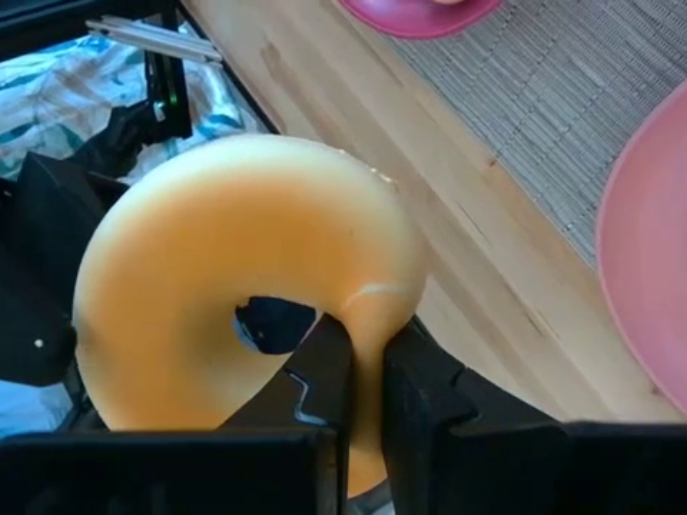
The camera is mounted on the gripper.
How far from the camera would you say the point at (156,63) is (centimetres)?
65.4
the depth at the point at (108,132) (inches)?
26.8
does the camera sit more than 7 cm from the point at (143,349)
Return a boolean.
True
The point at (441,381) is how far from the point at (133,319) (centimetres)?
6.6
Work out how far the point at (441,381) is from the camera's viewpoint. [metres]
0.071
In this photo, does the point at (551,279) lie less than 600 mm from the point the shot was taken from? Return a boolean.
True
